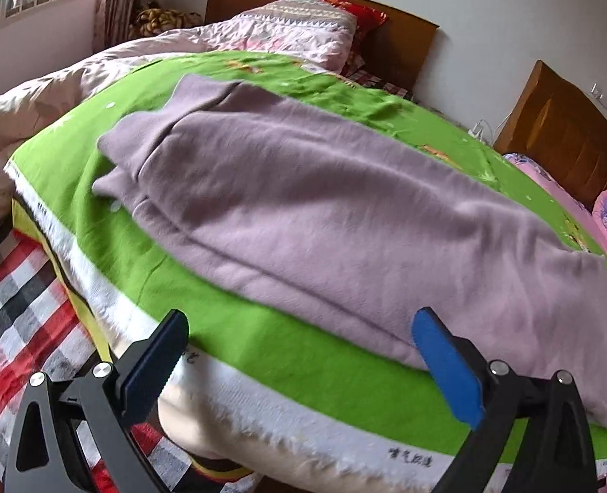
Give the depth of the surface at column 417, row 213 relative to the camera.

Depth: 0.16m.

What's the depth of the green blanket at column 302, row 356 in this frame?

The green blanket at column 302, row 356 sits about 0.11m away.

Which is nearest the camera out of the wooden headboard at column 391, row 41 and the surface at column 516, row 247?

It looks like the surface at column 516, row 247 is nearer.

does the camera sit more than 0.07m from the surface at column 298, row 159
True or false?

True

